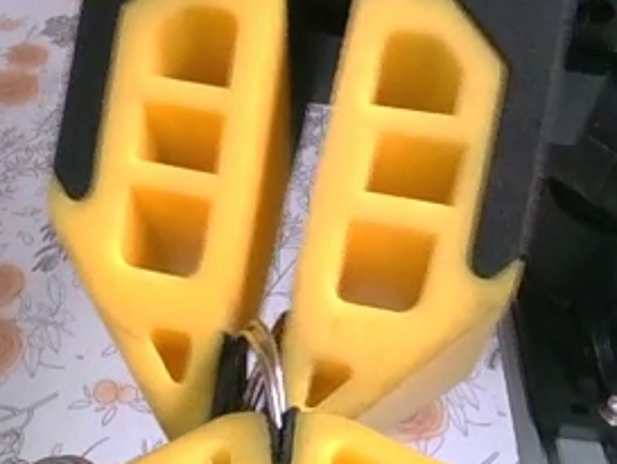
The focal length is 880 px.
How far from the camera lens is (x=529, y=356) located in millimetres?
455

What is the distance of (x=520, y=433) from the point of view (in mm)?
430

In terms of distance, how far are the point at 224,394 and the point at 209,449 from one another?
22 millimetres

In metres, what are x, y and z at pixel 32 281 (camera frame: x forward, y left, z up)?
(0.452, 0.142, -0.025)

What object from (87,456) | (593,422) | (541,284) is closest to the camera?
(87,456)

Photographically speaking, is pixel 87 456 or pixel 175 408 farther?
pixel 87 456

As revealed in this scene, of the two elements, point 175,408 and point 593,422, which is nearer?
point 175,408

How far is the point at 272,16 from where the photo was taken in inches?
4.32

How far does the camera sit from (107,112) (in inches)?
4.31

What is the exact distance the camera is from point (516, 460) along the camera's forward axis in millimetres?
417

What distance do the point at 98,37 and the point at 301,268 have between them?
0.130ft

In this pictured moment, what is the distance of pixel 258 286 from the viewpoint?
12.5 centimetres

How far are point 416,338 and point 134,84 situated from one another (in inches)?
1.83

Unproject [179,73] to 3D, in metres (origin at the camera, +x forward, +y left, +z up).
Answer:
(0.117, 0.017, 0.021)

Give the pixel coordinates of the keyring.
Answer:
(267, 358)

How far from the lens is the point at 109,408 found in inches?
15.94

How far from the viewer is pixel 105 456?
0.387m

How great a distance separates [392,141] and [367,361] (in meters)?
0.026
